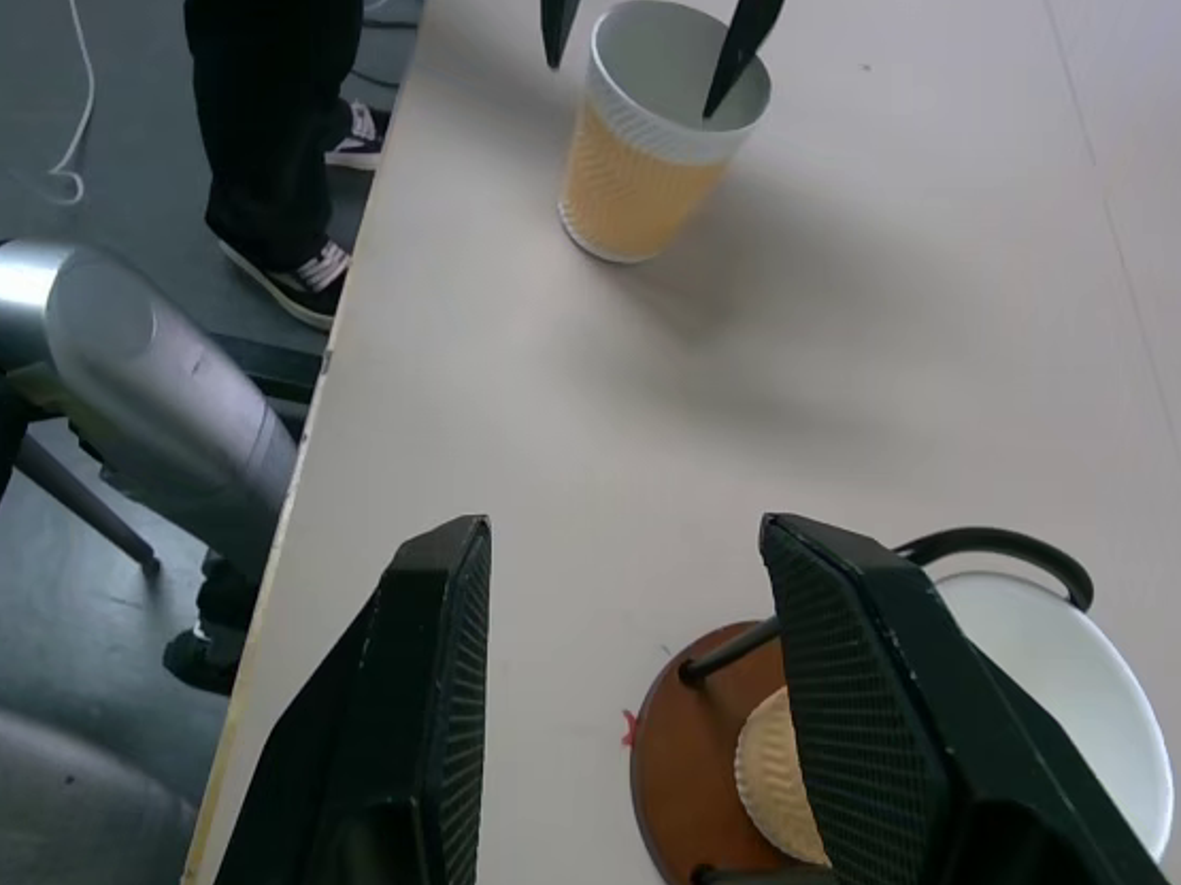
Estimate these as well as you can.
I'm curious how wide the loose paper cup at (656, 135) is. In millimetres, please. Approximately 61 mm.
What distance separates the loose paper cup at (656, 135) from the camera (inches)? Approximately 11.6 in.
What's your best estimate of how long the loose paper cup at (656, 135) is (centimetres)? Approximately 10.0 cm.
